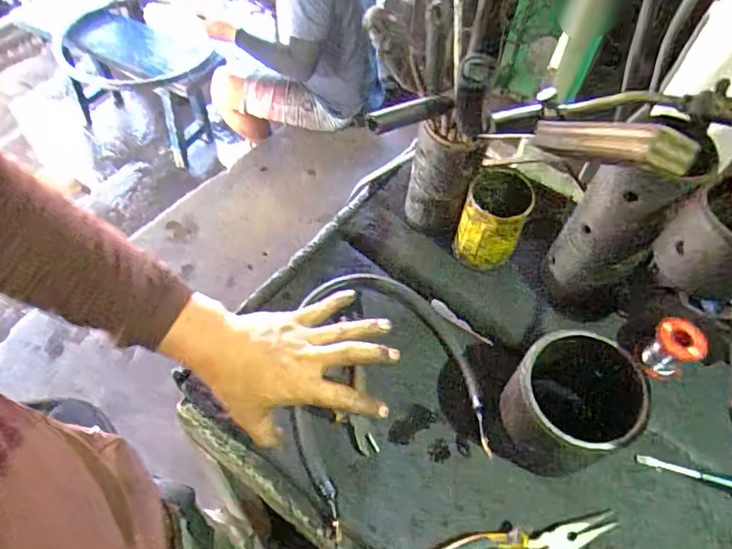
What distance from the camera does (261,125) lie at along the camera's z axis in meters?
1.681

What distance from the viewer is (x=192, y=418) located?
0.570 metres

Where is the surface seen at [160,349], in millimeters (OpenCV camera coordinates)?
(-180, 66, 457)

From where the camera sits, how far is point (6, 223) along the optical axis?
16.20 inches

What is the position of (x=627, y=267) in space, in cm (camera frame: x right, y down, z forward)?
(28.5, -0.8, 57.2)

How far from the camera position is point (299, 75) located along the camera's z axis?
4.854 feet

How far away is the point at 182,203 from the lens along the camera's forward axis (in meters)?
1.575

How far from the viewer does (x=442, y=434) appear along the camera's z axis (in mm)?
567

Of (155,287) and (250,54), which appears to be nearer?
(155,287)

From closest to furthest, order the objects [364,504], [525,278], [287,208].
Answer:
[364,504] < [525,278] < [287,208]

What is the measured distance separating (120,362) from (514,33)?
58.01 inches

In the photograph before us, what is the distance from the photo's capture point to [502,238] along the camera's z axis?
60.3cm

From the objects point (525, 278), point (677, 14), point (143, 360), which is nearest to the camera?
point (525, 278)

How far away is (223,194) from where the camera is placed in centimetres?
158.8

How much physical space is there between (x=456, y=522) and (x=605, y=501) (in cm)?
15.0

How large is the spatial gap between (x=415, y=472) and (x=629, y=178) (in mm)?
358

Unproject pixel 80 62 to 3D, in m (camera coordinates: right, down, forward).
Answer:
(-0.893, -0.662, 1.634)

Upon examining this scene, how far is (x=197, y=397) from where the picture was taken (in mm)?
565

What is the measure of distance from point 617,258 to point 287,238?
109.2cm

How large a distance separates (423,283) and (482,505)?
0.280 meters

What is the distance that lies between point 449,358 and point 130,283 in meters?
0.351

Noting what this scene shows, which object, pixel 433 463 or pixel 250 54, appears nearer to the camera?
pixel 433 463

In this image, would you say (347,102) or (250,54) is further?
(347,102)
